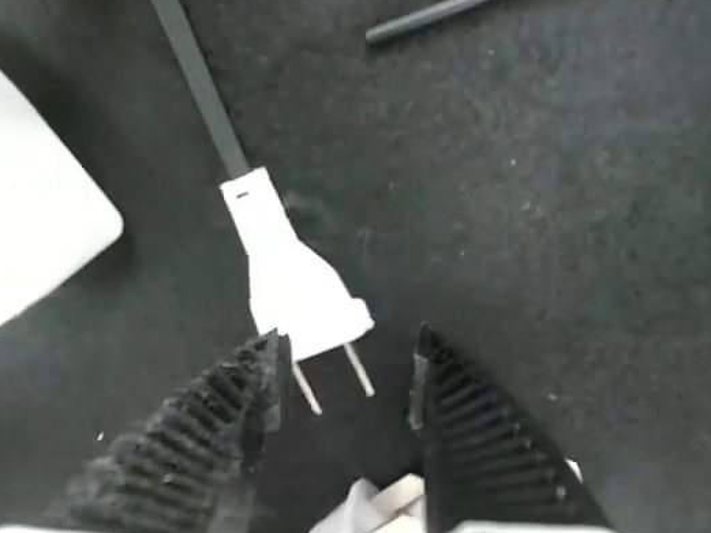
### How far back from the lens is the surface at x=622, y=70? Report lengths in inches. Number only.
4.6

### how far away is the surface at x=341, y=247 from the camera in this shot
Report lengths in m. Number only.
0.132

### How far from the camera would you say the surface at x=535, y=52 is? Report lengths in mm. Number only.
116

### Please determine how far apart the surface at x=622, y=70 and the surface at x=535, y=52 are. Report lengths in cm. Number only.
1.7

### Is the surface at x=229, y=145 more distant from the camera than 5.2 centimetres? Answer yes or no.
Yes

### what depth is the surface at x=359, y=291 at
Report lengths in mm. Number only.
136

